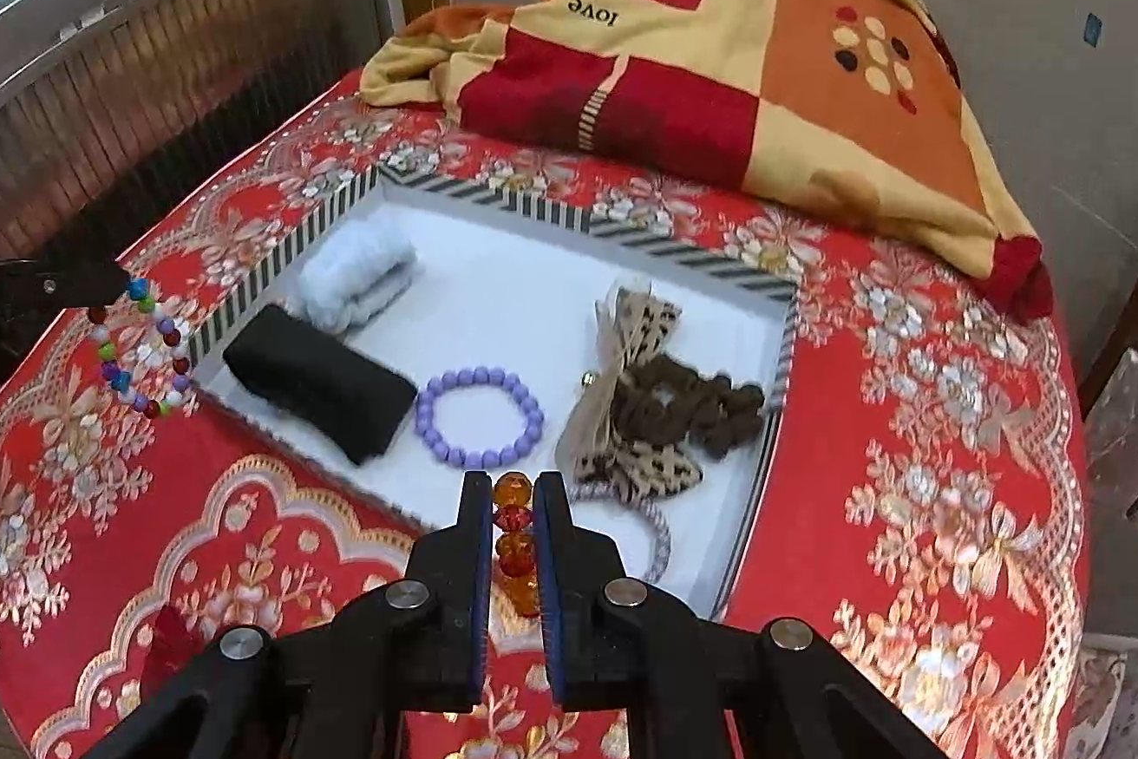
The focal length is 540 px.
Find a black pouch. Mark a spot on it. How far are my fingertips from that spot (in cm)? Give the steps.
Where the fingertips would meet: pixel (504, 499), depth ≈ 12.9 cm
Black pouch: pixel (280, 357), depth ≈ 27.9 cm
Ahead = object depth - fingertip depth = 27.9 - 12.9 = 15.0 cm
Right of the fingertips ≈ -12.2 cm
Down from the fingertips ≈ -3.3 cm
Distance = √(ahead² + right² + down²) = √(15.0² + (-12.2)² + (-3.3)²) = 19.6 cm
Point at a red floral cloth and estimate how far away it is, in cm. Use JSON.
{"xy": [921, 514], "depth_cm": 23.0}
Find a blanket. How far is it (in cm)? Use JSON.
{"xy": [748, 52], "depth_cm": 41.8}
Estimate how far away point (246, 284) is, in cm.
33.0
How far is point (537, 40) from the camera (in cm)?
48.2
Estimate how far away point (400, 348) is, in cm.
32.9
